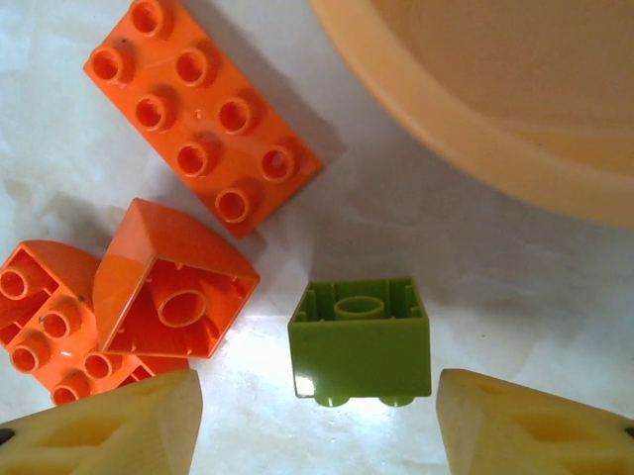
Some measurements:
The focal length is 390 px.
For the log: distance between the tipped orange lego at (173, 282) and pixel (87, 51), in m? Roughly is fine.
0.07 metres

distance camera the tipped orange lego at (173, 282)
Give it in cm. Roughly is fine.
10 centimetres

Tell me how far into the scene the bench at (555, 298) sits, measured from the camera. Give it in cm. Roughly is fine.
11 centimetres

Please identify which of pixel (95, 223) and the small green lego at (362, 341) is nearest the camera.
the small green lego at (362, 341)

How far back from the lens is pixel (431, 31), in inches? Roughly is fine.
4 inches

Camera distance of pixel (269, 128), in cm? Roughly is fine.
10 centimetres

